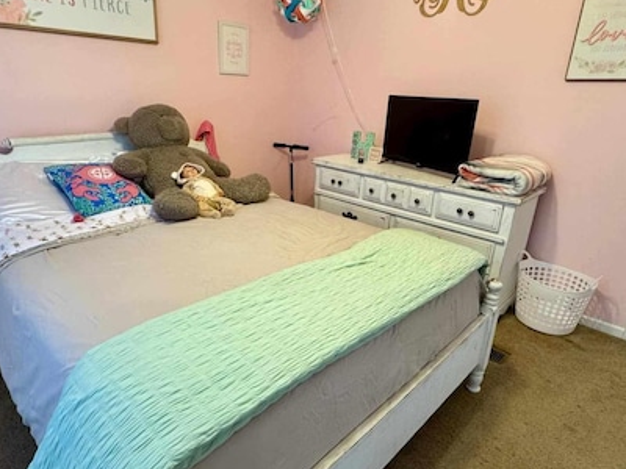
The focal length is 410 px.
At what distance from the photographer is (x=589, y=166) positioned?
239cm

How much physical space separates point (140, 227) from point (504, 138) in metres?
2.20

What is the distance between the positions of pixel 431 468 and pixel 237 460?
1018 millimetres

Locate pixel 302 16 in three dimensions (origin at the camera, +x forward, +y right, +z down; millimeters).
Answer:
(3028, -88, -1595)

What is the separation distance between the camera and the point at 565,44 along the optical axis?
2318 millimetres

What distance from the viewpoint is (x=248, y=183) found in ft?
8.05

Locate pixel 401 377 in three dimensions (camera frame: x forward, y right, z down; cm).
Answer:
(137, 29, 47)

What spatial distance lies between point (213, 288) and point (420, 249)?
0.86m

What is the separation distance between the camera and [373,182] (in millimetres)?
2717

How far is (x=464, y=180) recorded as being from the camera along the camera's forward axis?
2.39 m

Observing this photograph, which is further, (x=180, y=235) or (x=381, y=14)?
(x=381, y=14)

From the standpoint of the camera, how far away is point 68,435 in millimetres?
885

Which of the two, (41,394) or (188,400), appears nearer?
(188,400)

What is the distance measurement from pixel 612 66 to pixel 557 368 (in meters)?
1.57

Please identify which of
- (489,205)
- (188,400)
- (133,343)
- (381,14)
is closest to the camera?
(188,400)

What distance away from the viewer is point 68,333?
113 centimetres

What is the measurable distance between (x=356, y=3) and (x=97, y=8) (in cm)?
176

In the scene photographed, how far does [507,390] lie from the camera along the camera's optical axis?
2.02 meters

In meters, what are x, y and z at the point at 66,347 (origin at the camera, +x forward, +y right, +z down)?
(1.08, -0.68, 0.31)

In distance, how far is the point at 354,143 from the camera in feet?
9.78

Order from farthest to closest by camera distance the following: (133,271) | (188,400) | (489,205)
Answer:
(489,205), (133,271), (188,400)

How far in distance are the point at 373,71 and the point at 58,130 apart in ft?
7.09

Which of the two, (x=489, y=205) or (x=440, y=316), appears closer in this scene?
(x=440, y=316)
